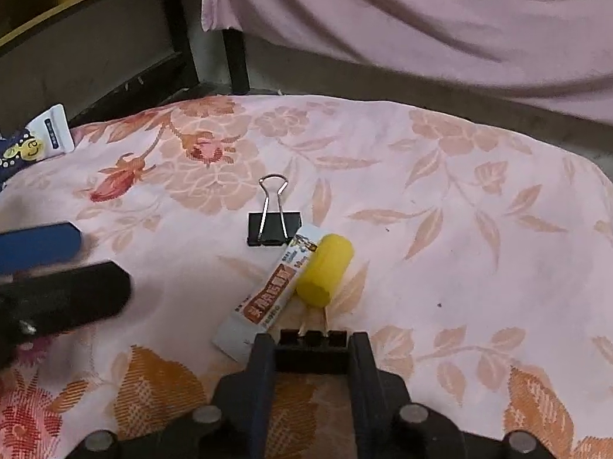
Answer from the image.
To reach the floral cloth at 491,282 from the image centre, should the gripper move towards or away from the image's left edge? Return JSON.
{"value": "away from"}
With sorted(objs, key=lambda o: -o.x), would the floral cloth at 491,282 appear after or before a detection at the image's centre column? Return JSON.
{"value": "before"}
